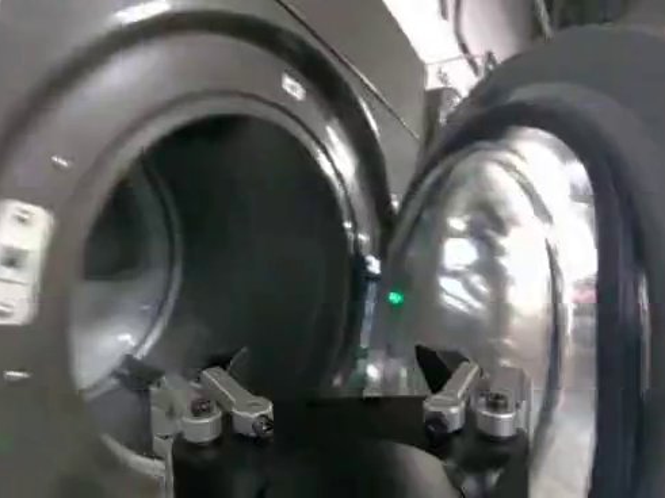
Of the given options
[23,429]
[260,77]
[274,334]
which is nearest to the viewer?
[23,429]

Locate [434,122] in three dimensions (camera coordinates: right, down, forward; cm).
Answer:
(19.3, -24.2, 86.3)

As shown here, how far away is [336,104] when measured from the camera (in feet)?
1.791

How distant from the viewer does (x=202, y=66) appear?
39.1cm

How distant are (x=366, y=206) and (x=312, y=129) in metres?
0.144

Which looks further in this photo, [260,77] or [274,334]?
[274,334]

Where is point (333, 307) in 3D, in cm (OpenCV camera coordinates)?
(0.1, 8.7, 65.8)

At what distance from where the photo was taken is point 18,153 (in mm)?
287

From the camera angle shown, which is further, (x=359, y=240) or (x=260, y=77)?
(x=359, y=240)

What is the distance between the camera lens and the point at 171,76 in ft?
1.201

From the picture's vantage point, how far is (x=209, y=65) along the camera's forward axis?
0.396m

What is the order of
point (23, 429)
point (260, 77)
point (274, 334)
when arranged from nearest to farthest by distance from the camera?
point (23, 429), point (260, 77), point (274, 334)

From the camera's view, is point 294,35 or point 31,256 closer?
point 31,256

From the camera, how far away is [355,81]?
61.1 cm

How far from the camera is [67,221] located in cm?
30.6

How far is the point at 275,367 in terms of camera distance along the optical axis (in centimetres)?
61.9

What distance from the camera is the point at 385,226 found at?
0.657 meters

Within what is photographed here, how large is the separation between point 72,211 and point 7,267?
0.179ft

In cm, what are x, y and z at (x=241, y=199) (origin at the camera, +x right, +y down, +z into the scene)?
(-11.6, -6.3, 56.8)

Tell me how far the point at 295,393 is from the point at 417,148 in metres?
0.469

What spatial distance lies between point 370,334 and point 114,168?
1.439 ft

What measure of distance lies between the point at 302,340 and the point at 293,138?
0.285 m

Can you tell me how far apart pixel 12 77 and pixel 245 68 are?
20.4 cm
